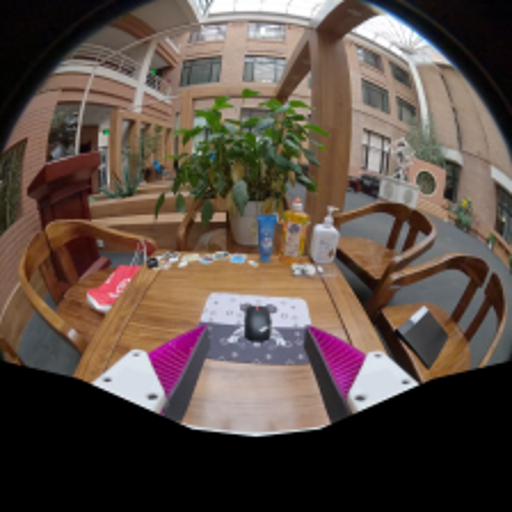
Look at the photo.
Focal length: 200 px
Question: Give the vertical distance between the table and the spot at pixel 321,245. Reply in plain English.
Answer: Its height is 0.072 m.

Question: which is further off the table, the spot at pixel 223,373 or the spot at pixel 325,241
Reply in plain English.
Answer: It's the spot at pixel 325,241.

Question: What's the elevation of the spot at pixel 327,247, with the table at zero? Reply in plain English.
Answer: Its height is 0.067 m.

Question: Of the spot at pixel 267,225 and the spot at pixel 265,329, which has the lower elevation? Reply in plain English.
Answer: The spot at pixel 265,329 is lower.

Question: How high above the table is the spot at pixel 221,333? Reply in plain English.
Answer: Its height is 0.000 m.

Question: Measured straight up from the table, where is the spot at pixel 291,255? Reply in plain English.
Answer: It's 0.032 m up.

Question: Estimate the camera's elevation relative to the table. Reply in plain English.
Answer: It's 0.345 m up.

